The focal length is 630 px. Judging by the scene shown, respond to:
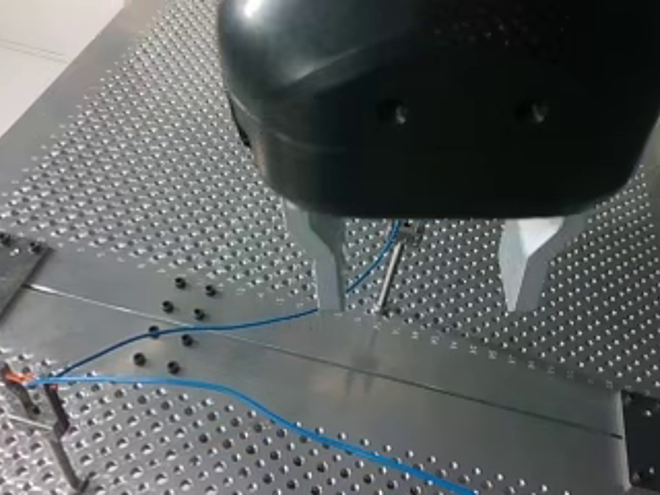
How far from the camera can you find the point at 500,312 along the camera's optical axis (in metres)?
0.649

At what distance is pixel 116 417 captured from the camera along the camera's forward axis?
52.9 cm

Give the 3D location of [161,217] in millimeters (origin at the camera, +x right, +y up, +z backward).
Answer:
(-177, 31, -682)

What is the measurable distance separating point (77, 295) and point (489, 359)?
39.8cm

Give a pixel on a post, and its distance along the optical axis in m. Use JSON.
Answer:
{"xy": [388, 279], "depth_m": 0.598}

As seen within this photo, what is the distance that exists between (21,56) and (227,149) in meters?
1.457

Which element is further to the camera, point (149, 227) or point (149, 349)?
point (149, 227)

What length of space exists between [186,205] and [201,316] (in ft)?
0.495

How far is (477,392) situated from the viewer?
1.908ft

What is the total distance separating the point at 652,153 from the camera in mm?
873

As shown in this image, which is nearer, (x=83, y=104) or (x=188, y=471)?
(x=188, y=471)

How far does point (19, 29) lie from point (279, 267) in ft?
5.298

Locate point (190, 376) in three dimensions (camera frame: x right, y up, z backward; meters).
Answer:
(-0.122, -0.114, -0.560)

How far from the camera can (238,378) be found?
0.565m

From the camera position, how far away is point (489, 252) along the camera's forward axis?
70.6 cm

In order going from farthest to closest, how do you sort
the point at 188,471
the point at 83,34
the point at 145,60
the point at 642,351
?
1. the point at 83,34
2. the point at 145,60
3. the point at 642,351
4. the point at 188,471

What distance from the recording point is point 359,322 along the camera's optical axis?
2.034 feet

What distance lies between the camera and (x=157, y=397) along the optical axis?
0.545 m
